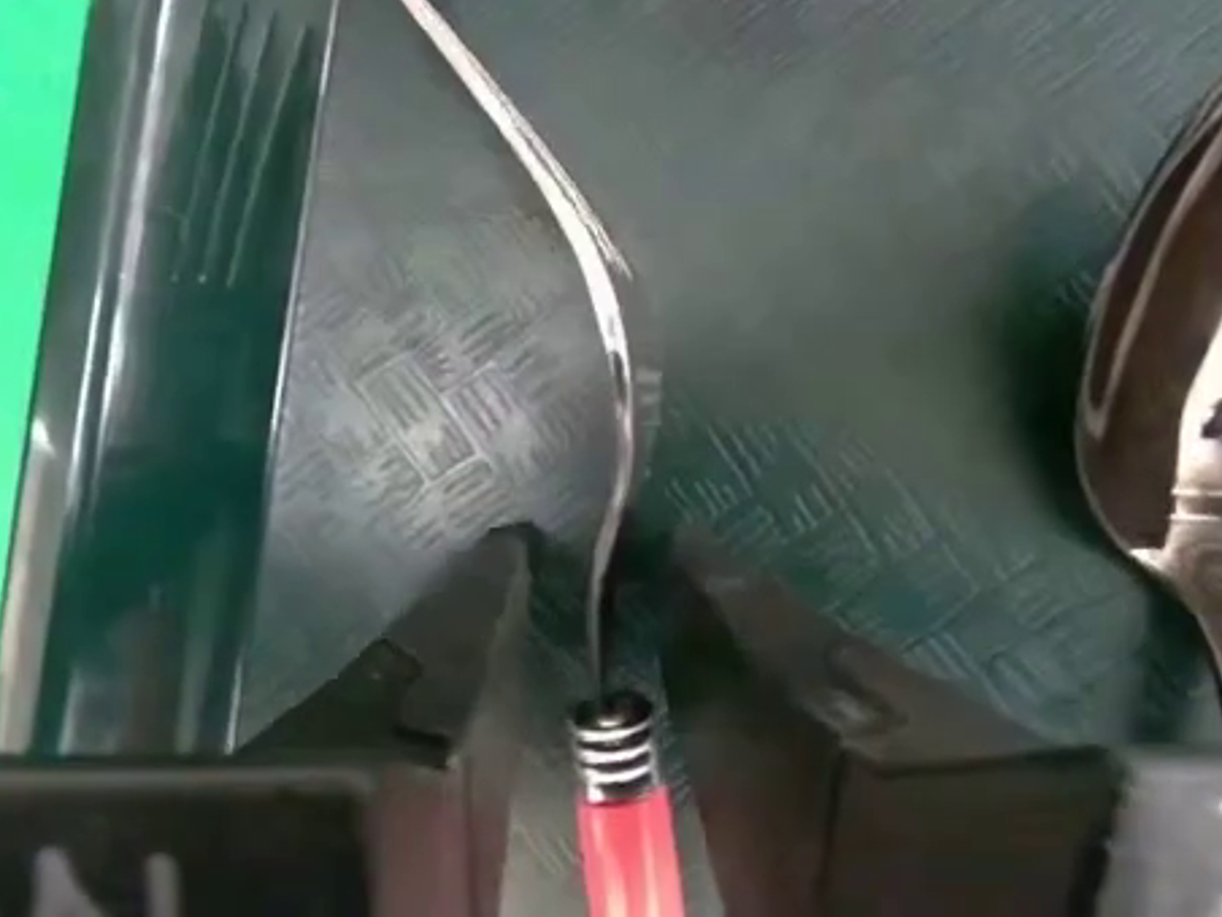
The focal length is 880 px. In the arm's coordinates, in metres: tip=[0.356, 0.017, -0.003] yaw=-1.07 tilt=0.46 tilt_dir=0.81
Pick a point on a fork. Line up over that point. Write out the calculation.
Fork: at (617, 788)
Spot straight below the gripper: (616, 573)
Gap right in the image ≈ 0.000 m
Gap up in the image ≈ -0.025 m
Image right, in the arm's axes = (cos(yaw), sin(yaw)) = (cos(-1.07), sin(-1.07)) = (0.480, -0.877)
Image up, in the arm's axes = (-sin(yaw), cos(yaw)) = (0.877, 0.480)
Move = gap right · image right + gap up · image up = 0.000 · (0.480, -0.877) + (-0.025) · (0.877, 0.480) = (-0.022, -0.012) m
Target = tip + move = (0.356, 0.017) + (-0.022, -0.012) = (0.334, 0.005) m
Length of the move = √((-0.022)² + (-0.012)²) = 0.025 m
Already lined up (within 0.02 m)? 0.025 ≥ 0.02, so no
